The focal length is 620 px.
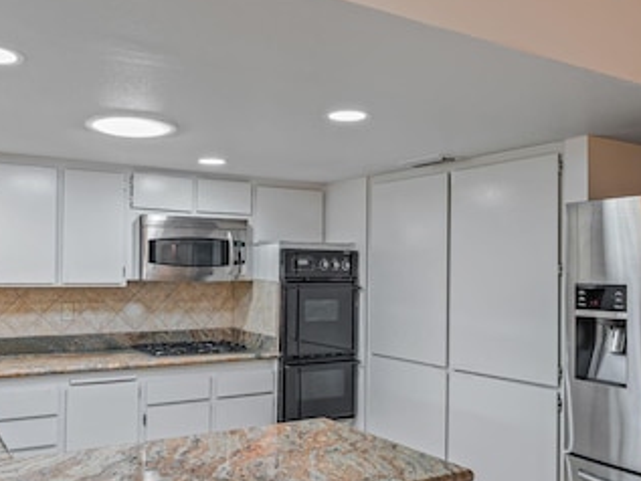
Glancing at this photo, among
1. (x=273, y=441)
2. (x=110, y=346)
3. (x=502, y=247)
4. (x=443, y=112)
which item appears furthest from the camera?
(x=110, y=346)

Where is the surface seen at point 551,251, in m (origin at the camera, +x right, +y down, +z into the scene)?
(1.12, 0.06, 3.15)

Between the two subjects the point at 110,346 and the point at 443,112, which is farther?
the point at 110,346

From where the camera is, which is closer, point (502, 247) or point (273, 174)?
point (502, 247)

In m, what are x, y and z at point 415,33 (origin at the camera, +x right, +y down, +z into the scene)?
(0.25, -0.56, 1.73)

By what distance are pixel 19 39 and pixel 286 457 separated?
141 centimetres

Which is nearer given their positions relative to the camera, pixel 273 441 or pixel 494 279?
pixel 273 441

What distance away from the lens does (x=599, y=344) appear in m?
2.72

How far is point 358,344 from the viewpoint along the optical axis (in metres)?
4.41

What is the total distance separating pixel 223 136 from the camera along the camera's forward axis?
3.13 meters

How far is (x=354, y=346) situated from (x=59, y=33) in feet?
10.3

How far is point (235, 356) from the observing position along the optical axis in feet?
13.4

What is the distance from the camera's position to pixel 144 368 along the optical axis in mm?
3721

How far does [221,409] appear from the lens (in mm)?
4004

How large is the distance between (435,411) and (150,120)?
234 cm

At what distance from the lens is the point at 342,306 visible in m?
4.37

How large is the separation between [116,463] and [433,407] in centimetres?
269

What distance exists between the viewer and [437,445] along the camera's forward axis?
3.72 meters

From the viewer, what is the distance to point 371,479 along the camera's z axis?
135cm

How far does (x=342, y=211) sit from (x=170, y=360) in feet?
5.54

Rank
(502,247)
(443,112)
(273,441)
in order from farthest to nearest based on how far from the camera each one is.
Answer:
(502,247) → (443,112) → (273,441)

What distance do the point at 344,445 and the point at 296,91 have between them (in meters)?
1.32

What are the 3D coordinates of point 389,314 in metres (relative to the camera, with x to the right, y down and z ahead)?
(0.45, 0.50, 4.15)
